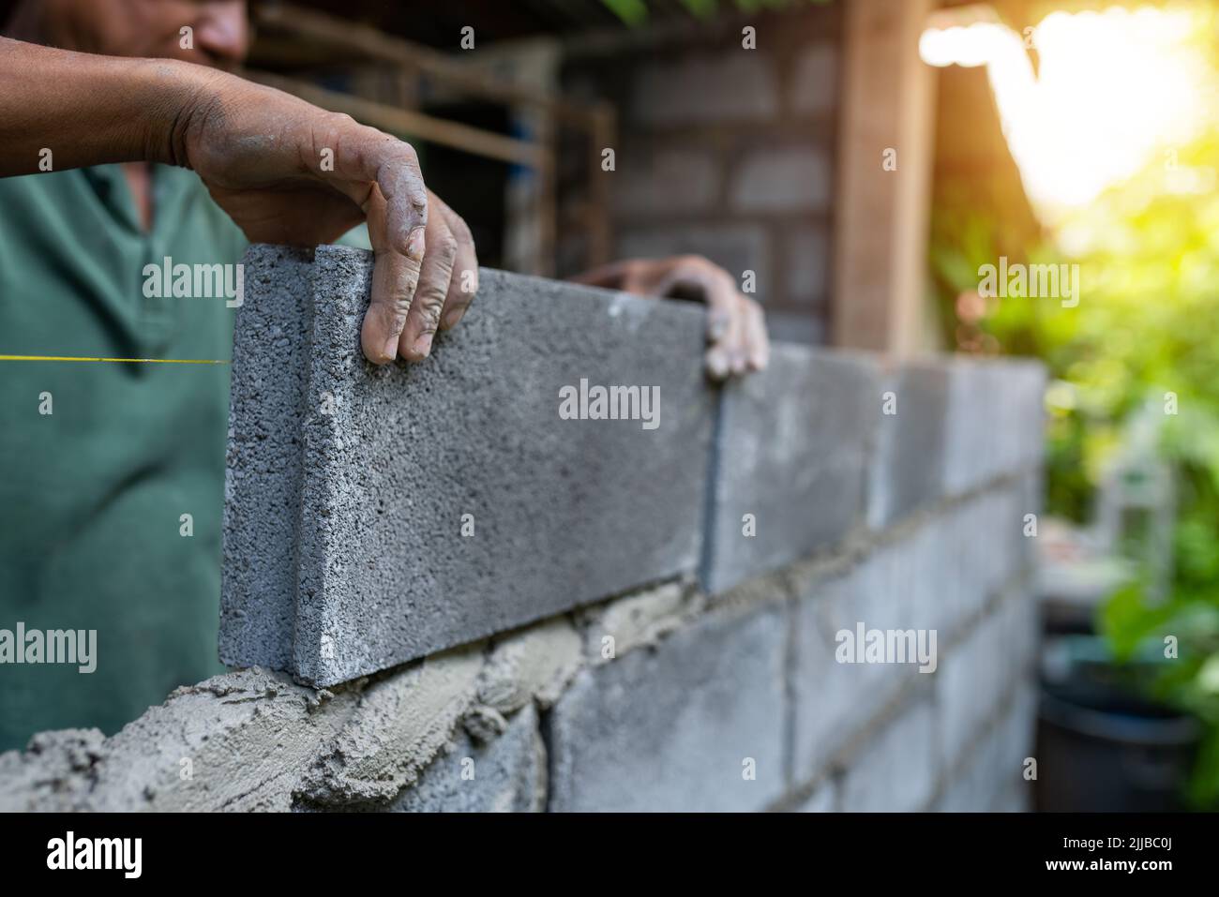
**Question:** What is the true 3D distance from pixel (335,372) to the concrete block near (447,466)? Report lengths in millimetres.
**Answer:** My estimate is 84 millimetres.

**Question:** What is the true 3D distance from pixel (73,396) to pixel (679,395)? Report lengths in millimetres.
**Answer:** My estimate is 360 millimetres.

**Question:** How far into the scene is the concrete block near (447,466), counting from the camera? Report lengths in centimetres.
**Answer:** Estimated at 75.5 centimetres.

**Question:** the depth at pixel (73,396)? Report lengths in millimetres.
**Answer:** I'd estimate 883 millimetres.

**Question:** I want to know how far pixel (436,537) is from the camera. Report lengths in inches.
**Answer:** 29.7 inches.

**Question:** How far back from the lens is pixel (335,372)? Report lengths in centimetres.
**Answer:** Approximately 70.0 centimetres.

